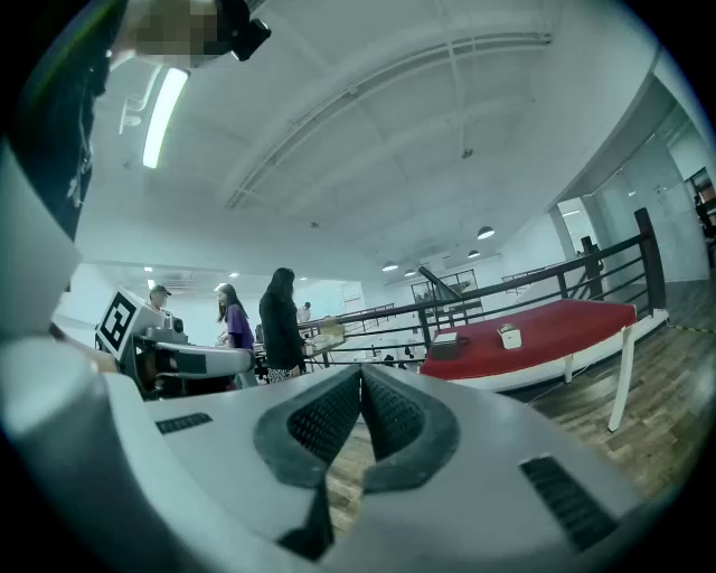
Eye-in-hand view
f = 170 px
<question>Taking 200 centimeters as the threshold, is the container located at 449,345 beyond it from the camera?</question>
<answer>No.</answer>
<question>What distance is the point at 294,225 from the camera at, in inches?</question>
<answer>164.0 inches.</answer>
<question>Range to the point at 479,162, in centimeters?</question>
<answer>287.2 centimeters.</answer>
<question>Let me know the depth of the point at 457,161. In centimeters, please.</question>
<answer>291.6 centimeters.</answer>
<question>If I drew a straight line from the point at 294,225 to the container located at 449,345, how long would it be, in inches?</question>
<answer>173.9 inches.</answer>
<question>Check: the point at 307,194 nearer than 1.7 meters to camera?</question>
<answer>No.</answer>
